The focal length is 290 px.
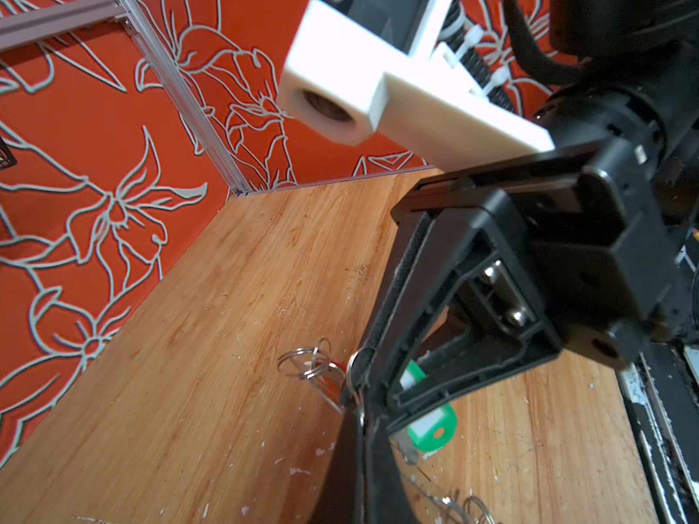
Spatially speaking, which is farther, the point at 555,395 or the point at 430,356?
the point at 555,395

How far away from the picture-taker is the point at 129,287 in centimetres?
59.8

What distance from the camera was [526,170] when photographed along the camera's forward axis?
0.095m

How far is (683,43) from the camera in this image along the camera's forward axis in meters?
0.105

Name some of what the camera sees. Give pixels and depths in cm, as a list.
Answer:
- green key [430, 429]: 12.4 cm

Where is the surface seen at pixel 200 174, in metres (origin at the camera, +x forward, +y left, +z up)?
(0.748, 0.371, 0.207)

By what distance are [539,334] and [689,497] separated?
217 mm

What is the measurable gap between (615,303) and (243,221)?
674 mm

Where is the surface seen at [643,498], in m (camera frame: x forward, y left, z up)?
(0.198, -0.202, -0.152)

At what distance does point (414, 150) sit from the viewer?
12.4 centimetres

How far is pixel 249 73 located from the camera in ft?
2.060

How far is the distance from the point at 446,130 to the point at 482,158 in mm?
21

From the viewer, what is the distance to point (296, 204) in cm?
63.7

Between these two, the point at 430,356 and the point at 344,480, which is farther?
the point at 430,356

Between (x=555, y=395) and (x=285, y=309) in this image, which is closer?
(x=555, y=395)

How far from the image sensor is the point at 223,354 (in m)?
0.422

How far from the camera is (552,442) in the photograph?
0.768 ft

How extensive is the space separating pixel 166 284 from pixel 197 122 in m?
0.379
